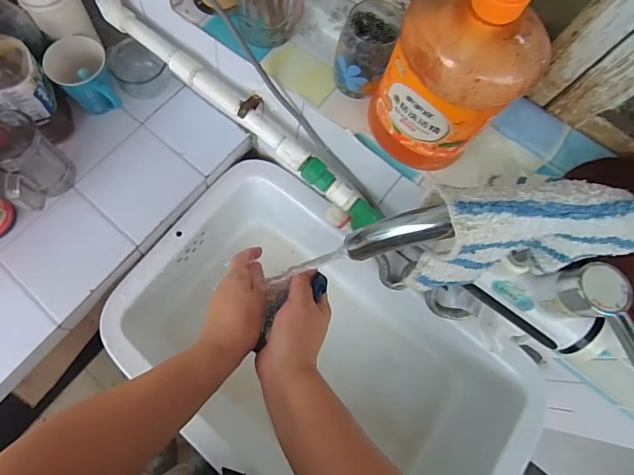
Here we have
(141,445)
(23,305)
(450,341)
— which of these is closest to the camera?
(141,445)

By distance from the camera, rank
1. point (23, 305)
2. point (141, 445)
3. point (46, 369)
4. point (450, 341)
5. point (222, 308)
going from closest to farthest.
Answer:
1. point (141, 445)
2. point (222, 308)
3. point (23, 305)
4. point (450, 341)
5. point (46, 369)

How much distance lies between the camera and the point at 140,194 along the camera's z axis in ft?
2.104

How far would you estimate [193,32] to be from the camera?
0.599 m

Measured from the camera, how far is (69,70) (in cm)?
57.5

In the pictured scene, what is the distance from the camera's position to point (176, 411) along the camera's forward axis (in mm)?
359

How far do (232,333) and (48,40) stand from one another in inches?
21.06

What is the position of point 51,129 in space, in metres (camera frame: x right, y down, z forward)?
(-0.433, -0.174, 0.617)

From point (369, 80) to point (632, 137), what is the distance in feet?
0.921

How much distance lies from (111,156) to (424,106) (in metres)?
0.509

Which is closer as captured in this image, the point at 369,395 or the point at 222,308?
the point at 222,308

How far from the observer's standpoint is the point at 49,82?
0.556 meters

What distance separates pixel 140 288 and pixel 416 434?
0.567 metres

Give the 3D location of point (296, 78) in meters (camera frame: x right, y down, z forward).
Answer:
(-0.027, -0.204, 0.515)

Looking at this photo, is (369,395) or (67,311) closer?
(67,311)

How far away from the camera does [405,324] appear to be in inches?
34.33

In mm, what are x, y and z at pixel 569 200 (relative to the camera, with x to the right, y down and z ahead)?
(136, -22, 246)

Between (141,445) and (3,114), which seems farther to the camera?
(3,114)

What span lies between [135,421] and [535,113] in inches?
20.26

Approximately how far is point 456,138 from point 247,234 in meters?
0.536

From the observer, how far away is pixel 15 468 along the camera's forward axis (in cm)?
26.4

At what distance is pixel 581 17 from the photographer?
418mm

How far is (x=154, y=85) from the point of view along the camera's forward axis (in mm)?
656
